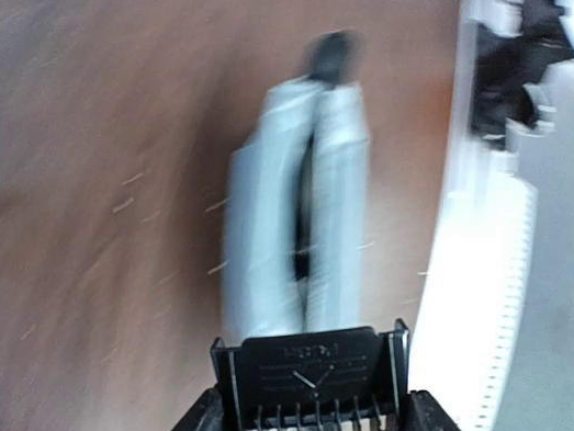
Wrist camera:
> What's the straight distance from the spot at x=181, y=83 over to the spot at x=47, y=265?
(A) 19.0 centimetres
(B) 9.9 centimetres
(A)
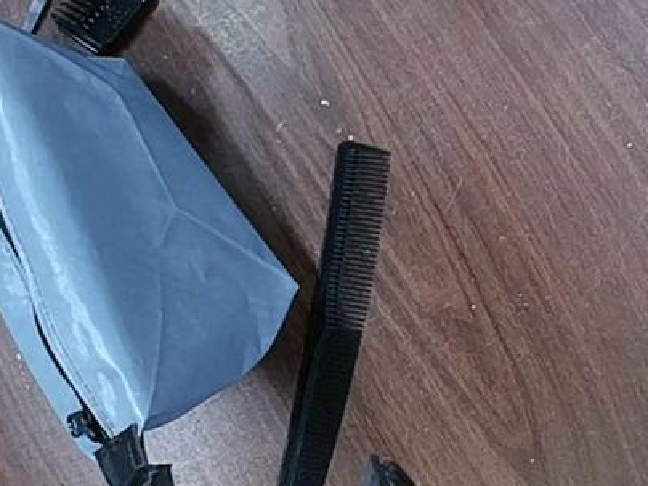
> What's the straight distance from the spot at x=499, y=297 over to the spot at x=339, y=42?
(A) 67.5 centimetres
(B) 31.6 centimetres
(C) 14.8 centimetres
(C)
